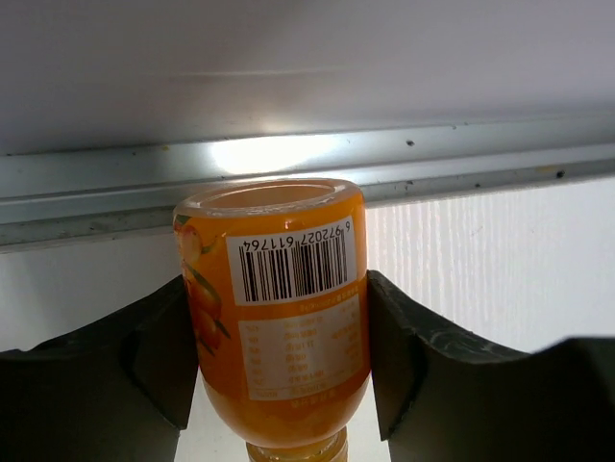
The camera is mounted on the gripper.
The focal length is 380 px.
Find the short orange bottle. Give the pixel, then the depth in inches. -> (279,327), 4.0 inches
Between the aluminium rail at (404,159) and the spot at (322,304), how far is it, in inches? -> 4.2
